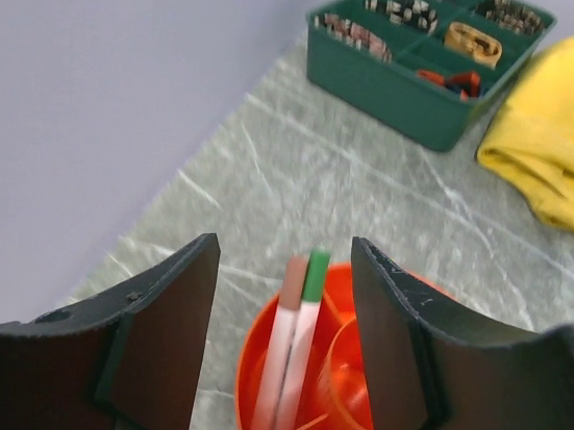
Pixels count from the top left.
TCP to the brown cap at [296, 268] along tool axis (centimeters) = 3.8
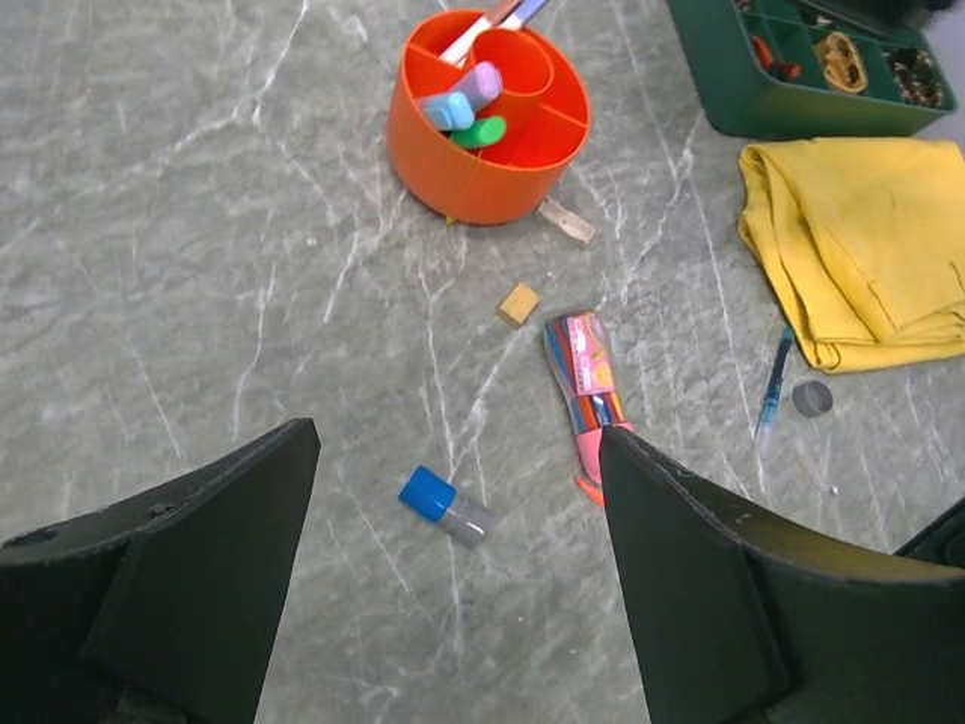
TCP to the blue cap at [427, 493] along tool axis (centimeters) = 9.9
